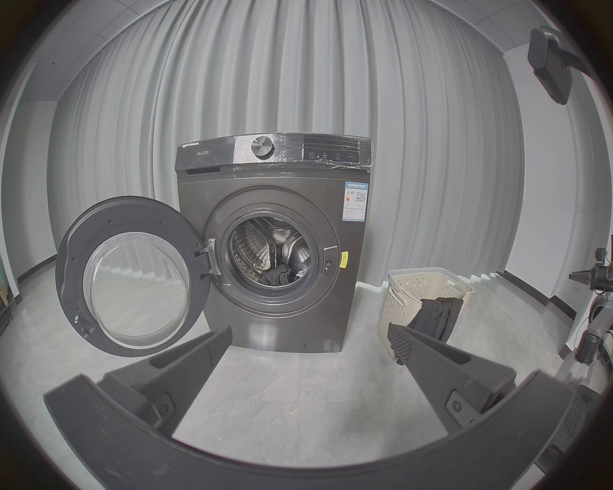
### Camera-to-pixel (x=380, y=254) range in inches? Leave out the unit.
43.8

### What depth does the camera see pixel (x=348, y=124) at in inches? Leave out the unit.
34.0

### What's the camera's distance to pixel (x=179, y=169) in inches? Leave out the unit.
15.9

